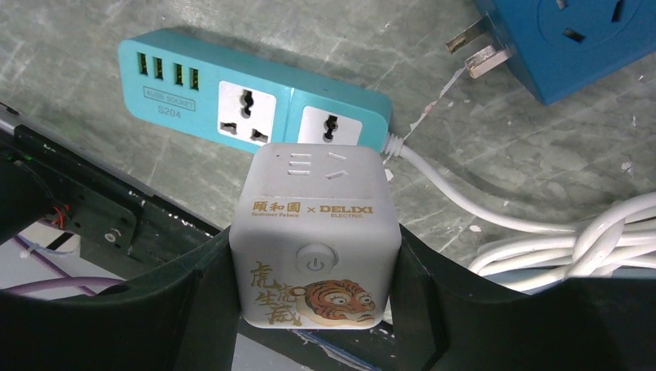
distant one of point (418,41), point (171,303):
point (418,41)
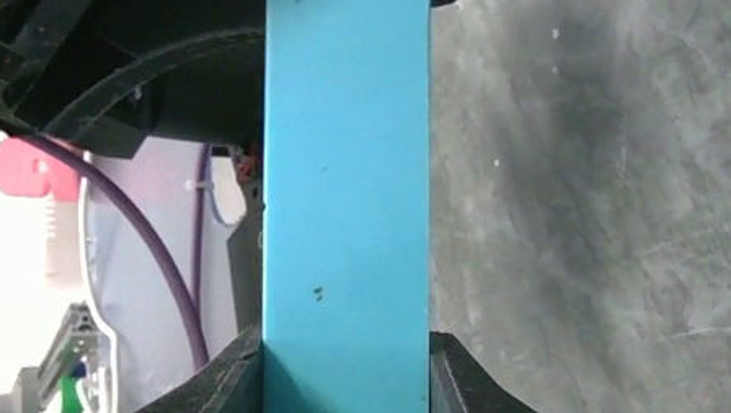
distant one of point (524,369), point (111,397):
point (111,397)
